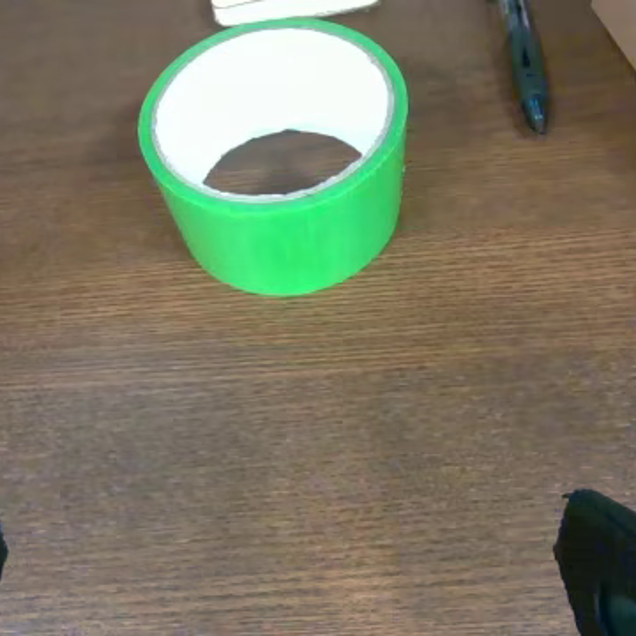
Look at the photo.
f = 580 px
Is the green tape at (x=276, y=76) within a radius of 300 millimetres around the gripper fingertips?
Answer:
Yep.
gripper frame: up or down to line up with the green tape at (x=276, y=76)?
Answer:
Up.
